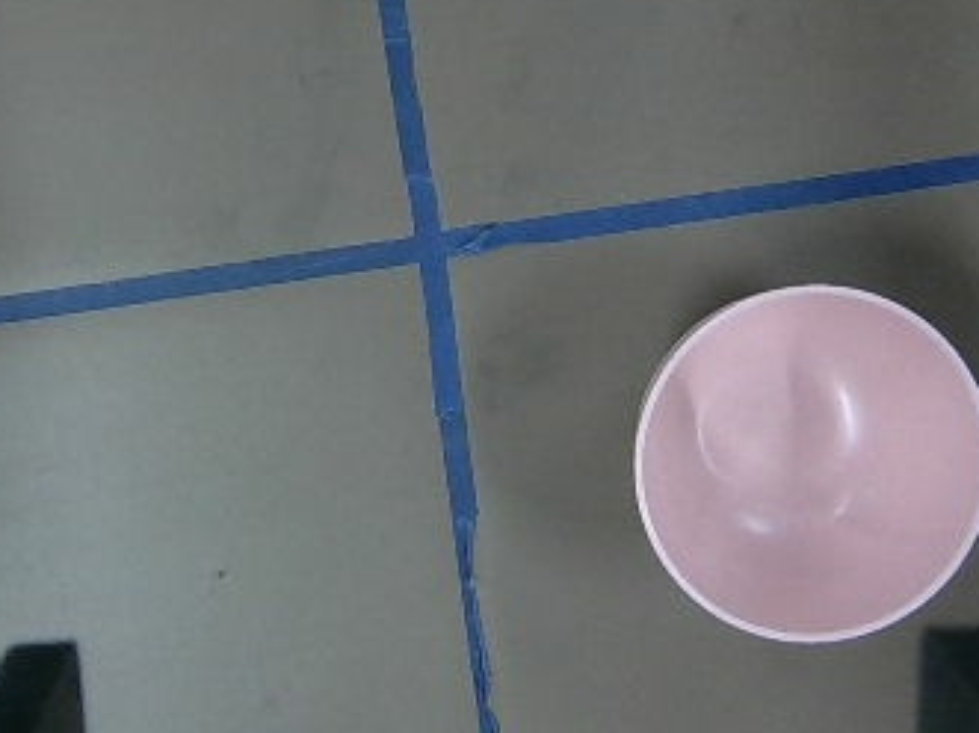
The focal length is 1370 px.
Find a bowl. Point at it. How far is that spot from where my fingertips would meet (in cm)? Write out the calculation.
Where the fingertips would meet: pixel (492, 667), depth ≈ 16.0 cm
Bowl: pixel (814, 450), depth ≈ 50.4 cm
Forward = object depth − fingertip depth = 50.4 − 16.0 = 34.4 cm
Right of the fingertips ≈ 14.4 cm
Down from the fingertips ≈ 4.4 cm
Straight-line distance = √(forward² + right² + down²) = √(34.4² + 14.4² + 4.4²) = 37.6 cm
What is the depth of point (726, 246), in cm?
50.5
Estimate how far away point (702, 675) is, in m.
0.514
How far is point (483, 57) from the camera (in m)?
0.499
